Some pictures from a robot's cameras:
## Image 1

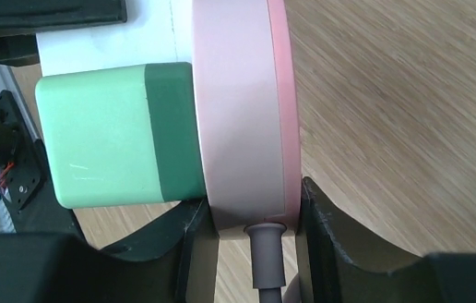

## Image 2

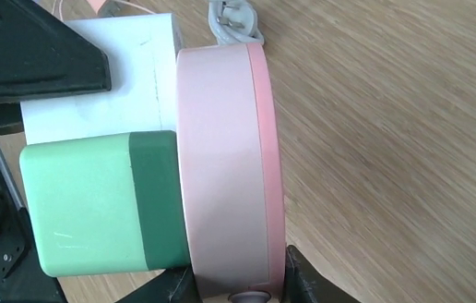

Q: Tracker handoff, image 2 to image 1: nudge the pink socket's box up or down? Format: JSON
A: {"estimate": "up"}
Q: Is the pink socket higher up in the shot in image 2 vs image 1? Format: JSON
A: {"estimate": "no"}
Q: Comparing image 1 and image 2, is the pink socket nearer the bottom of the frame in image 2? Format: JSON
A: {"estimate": "yes"}
